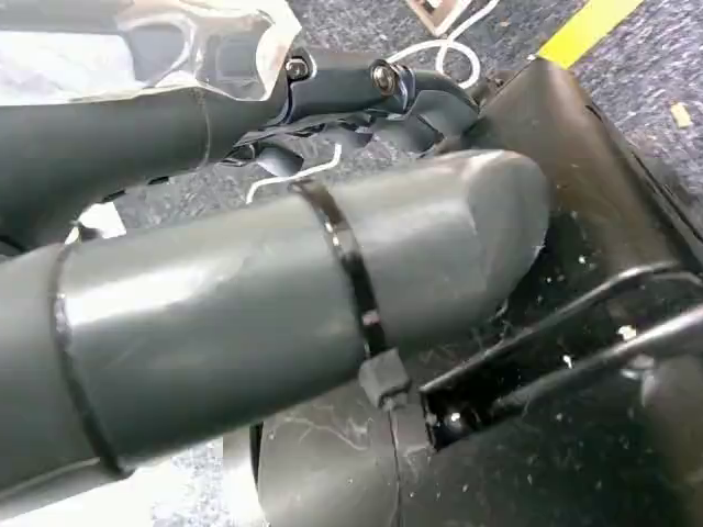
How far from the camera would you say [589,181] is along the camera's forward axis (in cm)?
8.4

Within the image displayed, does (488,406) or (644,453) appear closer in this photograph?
(644,453)

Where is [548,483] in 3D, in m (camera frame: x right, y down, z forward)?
(0.027, 0.030, 0.063)

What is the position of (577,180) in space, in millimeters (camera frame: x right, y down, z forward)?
(41, -15, 85)

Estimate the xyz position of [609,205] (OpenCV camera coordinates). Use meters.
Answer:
(0.043, -0.010, 0.078)

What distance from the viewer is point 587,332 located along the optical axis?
7.7cm

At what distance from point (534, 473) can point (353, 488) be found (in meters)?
0.04

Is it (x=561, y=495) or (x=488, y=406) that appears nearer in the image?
(x=561, y=495)

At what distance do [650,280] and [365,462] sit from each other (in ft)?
0.20

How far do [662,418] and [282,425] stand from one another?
3.52 inches

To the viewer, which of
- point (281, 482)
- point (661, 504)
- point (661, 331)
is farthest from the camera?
point (281, 482)

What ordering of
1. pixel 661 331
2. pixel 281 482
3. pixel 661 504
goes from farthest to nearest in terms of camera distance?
pixel 281 482
pixel 661 331
pixel 661 504

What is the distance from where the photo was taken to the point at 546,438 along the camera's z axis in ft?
0.22

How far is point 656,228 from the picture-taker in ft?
0.24

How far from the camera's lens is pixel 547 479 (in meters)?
0.06

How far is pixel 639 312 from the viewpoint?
0.239ft

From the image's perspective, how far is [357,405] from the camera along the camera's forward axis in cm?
10.4

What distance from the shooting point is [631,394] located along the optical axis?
6.1 cm

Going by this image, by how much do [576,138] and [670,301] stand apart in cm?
4.0

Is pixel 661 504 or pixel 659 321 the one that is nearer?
pixel 661 504

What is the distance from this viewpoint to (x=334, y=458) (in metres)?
0.10
